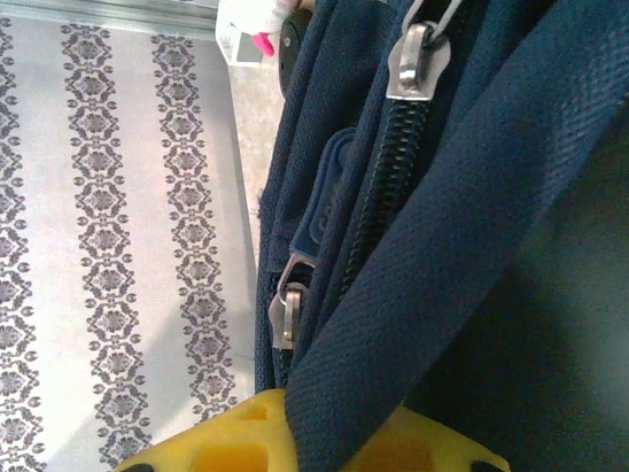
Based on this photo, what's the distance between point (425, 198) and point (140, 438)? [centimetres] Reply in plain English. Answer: Straight-line distance, point (425, 198) to point (140, 438): 68.1 cm.
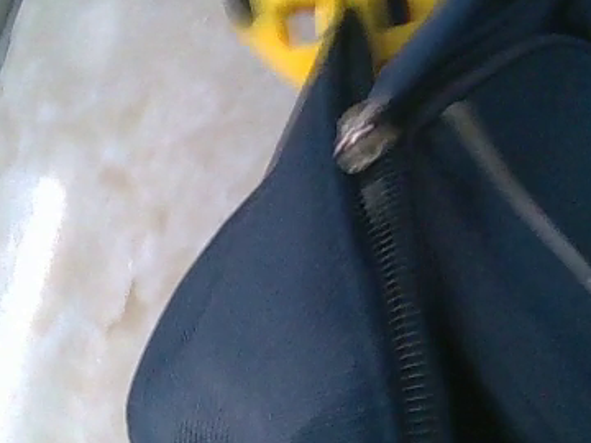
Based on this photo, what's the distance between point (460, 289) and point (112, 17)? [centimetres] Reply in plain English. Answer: Straight-line distance, point (460, 289) to point (112, 17): 25.6 cm.
